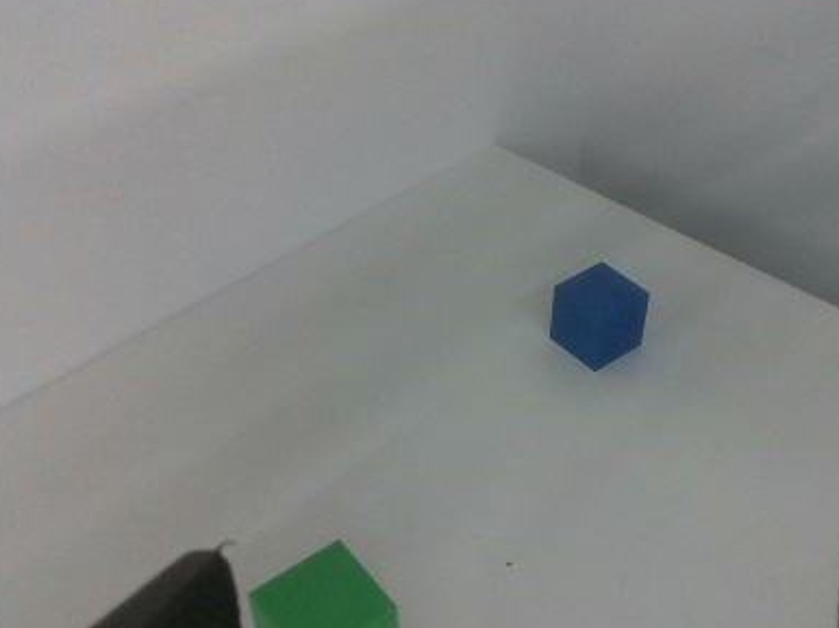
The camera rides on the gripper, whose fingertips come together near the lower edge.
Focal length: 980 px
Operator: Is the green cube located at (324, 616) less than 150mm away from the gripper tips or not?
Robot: No.
